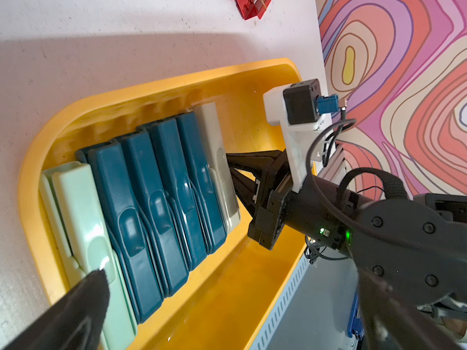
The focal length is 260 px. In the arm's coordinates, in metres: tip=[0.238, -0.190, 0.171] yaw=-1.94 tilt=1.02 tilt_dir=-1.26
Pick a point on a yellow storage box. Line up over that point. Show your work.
Yellow storage box: at (198, 334)
Going straight down, the gripper lands at: (86, 234)
Gap right in the picture ≈ 0.115 m
Gap up in the picture ≈ -0.113 m
Picture right, in the arm's axes = (cos(yaw), sin(yaw)) = (cos(-1.94), sin(-1.94)) = (-0.361, -0.933)
Picture up, in the arm's axes = (-sin(yaw), cos(yaw)) = (0.933, -0.361)
Move = gap right * picture right + gap up * picture up = 0.115 * (-0.361, -0.933) + (-0.113) * (0.933, -0.361) = (-0.147, -0.067) m
Goal = tip + move = (0.238, -0.190) + (-0.147, -0.067) = (0.091, -0.257) m
Length of the move = sqrt((-0.147)^2 + (-0.067)^2) = 0.162 m
Lined up before the move (within 0.02 m)? 0.162 >= 0.02, so no
